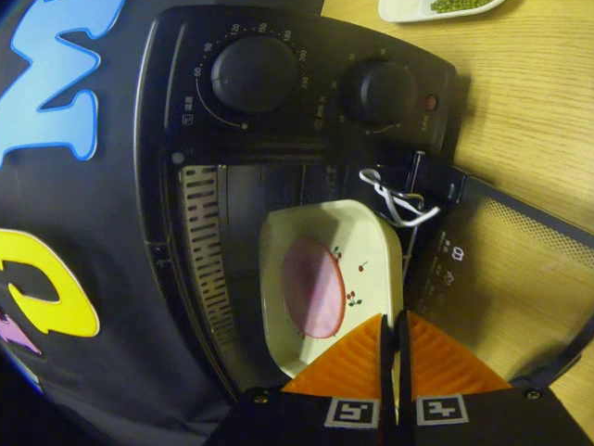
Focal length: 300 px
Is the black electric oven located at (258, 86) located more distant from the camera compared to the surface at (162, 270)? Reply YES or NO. NO
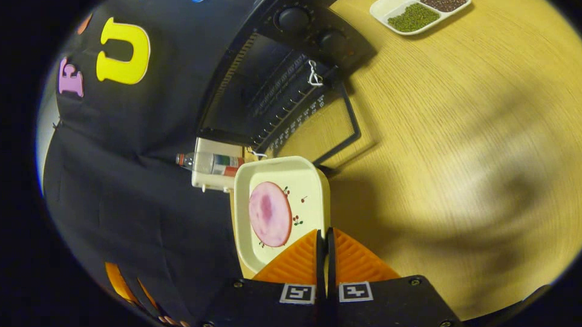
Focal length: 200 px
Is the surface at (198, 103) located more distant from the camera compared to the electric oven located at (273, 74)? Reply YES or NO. YES
